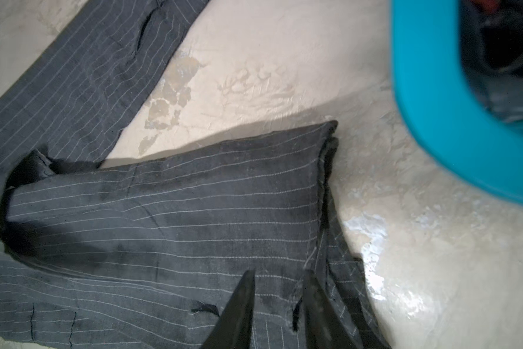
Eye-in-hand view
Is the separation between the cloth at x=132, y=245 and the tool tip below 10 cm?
no
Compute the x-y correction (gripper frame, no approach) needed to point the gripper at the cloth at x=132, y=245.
left by 15.4 cm / down by 7.3 cm
